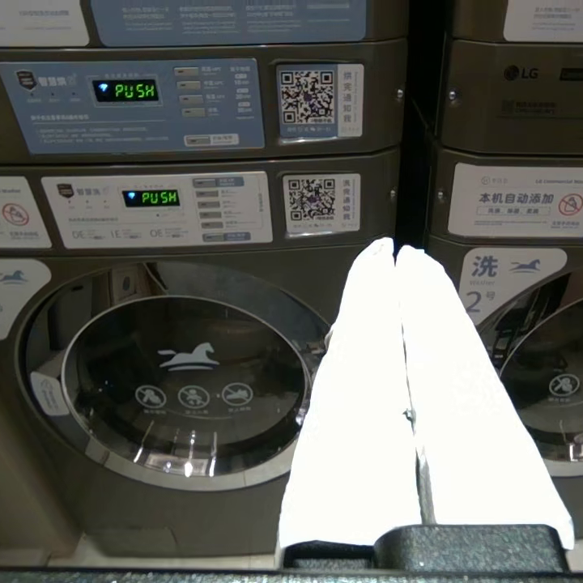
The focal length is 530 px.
Roughly where is the QR sticker relative to the camera, in meters? Use x right, y down, z forward for the axes and give x, y, z.
=> (-0.027, -0.135, 0.703)
